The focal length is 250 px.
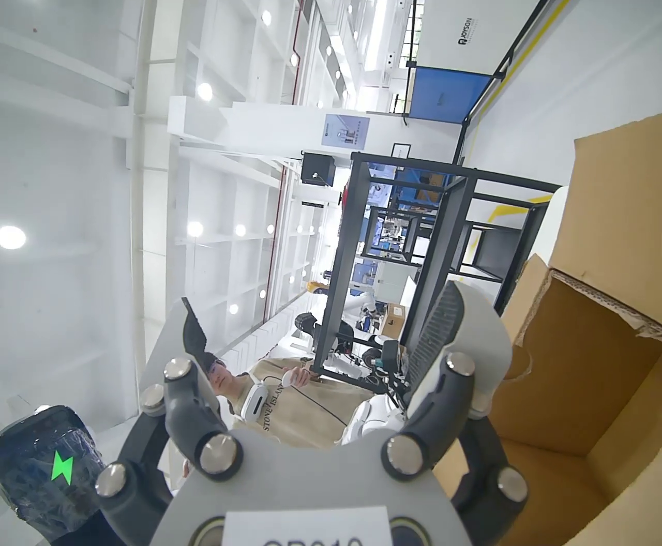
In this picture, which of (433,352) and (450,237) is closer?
(433,352)

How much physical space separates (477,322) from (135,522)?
0.103m

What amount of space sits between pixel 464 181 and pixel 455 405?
78.4 cm

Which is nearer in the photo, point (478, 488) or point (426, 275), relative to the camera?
point (478, 488)

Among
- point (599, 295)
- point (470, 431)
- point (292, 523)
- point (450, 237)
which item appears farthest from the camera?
point (450, 237)

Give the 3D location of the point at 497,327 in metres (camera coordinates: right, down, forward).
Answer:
(0.053, 0.018, 0.077)

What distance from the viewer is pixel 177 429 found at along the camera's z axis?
6.3 centimetres

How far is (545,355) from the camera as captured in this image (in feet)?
0.926

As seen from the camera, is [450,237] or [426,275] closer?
[450,237]

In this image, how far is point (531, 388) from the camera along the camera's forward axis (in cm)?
29.6

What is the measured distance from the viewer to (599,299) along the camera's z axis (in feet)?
0.556

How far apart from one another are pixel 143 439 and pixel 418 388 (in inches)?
3.23

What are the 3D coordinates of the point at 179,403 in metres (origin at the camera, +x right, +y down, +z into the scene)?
(-0.041, 0.037, 0.067)

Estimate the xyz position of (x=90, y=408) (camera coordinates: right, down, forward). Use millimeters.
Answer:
(-3118, 1824, 3068)

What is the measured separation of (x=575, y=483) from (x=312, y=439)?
0.793 metres

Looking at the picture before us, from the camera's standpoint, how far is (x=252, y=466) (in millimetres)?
56

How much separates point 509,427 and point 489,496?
1.158 ft

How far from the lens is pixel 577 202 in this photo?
19.8 cm

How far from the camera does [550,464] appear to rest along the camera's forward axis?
281 millimetres

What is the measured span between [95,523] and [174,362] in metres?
0.616

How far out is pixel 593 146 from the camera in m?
0.182

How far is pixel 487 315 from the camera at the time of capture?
78 mm

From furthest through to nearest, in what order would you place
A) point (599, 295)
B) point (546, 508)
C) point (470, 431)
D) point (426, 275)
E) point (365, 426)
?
point (426, 275)
point (365, 426)
point (546, 508)
point (599, 295)
point (470, 431)
